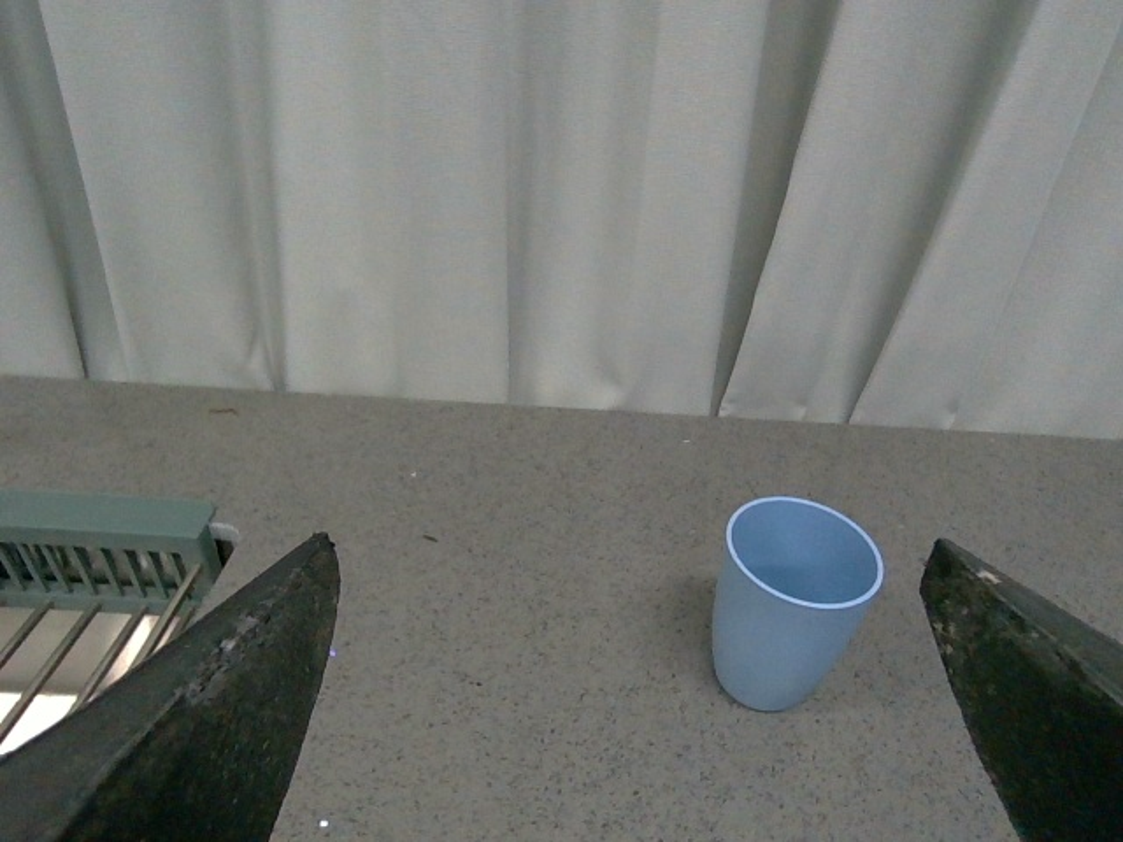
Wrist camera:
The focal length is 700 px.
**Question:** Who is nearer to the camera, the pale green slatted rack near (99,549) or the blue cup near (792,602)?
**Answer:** blue cup

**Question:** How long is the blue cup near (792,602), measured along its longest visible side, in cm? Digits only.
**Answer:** 11.8

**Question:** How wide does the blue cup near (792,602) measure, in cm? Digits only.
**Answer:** 7.4

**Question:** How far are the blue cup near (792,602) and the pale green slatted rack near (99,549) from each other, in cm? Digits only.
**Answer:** 44.9

